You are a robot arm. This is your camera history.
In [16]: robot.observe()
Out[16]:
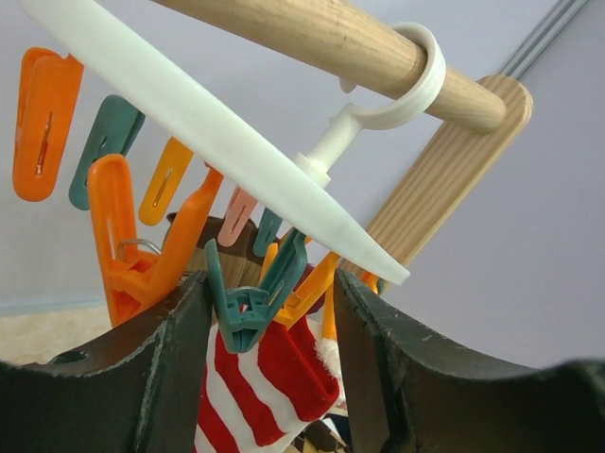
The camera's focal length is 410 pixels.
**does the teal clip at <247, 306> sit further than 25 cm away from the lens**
No

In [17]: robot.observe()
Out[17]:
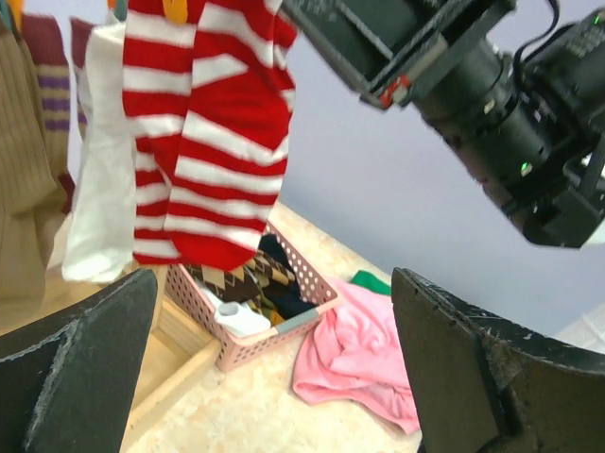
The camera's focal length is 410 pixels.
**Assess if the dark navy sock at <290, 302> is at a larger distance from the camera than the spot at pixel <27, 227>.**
Yes

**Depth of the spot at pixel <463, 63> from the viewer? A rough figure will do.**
About 26 cm from the camera.

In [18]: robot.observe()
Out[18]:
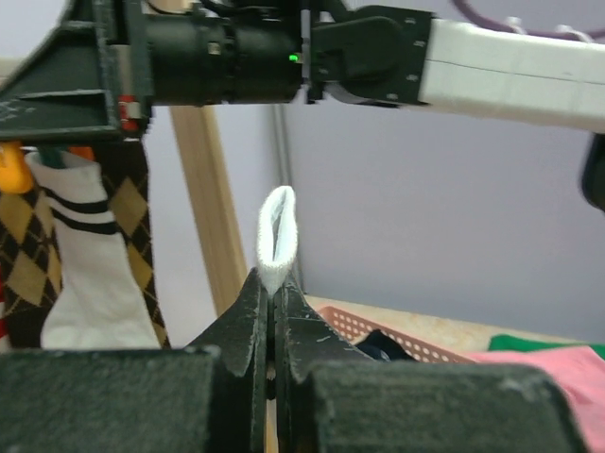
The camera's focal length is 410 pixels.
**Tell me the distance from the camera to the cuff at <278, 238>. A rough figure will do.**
That's 14 cm.

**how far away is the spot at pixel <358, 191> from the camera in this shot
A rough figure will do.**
It's roughly 93 cm from the lens.

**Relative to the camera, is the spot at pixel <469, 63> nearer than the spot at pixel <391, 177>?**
Yes

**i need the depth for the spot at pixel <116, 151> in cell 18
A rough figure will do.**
It's 28 cm away.

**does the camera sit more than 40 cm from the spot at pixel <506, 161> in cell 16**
Yes

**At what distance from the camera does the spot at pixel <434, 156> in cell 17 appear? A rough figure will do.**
82 cm.

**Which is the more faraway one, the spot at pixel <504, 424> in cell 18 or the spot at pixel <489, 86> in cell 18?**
The spot at pixel <489, 86> in cell 18 is further away.

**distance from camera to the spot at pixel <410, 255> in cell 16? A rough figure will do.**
I'd estimate 34 cm.

